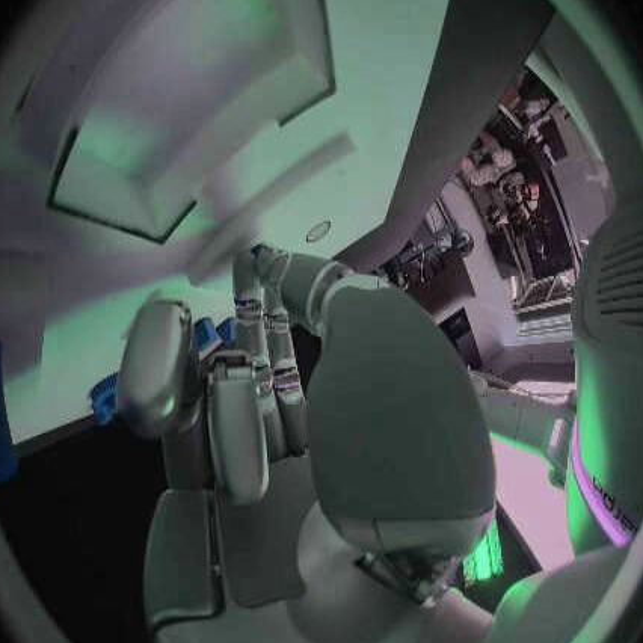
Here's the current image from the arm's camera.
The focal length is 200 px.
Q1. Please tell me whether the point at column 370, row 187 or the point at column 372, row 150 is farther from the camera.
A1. the point at column 370, row 187

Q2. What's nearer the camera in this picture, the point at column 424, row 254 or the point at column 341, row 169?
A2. the point at column 341, row 169

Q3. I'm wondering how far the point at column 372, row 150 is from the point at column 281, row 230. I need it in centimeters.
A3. approximately 6.9 cm

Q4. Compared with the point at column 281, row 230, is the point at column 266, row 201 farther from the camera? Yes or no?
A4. no

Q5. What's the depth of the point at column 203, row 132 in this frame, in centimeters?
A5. approximately 3.8 cm

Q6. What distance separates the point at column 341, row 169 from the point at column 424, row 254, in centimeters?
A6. approximately 148.2 cm

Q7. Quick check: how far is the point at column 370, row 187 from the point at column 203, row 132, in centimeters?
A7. approximately 13.6 cm

